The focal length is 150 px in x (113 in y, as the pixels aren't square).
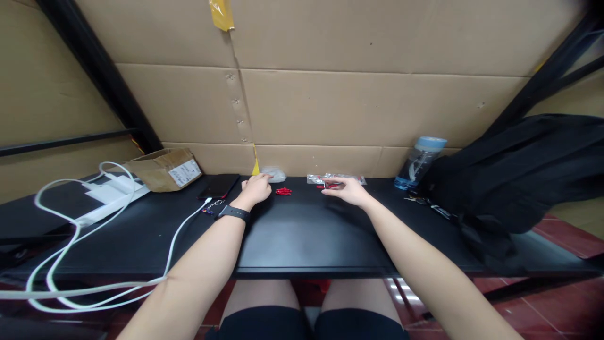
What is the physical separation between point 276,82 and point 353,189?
0.432 meters

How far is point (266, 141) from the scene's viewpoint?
516 mm

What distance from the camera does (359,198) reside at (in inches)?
14.20

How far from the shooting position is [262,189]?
396 mm

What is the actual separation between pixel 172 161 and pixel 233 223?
359 millimetres

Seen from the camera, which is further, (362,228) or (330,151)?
(330,151)

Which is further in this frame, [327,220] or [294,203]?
[294,203]

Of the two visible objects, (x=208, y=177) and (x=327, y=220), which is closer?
(x=327, y=220)

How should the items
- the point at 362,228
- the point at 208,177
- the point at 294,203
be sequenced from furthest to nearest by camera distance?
the point at 208,177
the point at 294,203
the point at 362,228

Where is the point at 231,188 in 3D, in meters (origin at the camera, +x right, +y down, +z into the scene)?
(-0.262, 0.092, 0.504)

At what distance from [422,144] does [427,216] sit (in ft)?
0.943

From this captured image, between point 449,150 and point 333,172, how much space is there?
43.9 cm

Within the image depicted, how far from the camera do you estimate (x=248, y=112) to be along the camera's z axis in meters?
0.452

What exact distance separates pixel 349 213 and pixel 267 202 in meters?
0.248

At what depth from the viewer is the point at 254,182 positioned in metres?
0.418

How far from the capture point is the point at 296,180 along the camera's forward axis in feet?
1.907

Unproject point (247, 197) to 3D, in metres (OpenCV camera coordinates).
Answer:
(-0.151, 0.097, 0.366)

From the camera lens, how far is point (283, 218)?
1.302 ft

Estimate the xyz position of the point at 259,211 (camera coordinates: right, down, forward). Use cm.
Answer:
(-13.6, 16.1, 41.5)

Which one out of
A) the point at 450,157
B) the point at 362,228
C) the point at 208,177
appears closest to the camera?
the point at 362,228

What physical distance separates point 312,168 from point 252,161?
0.236m

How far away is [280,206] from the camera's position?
0.440 meters

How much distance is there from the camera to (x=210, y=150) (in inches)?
20.82
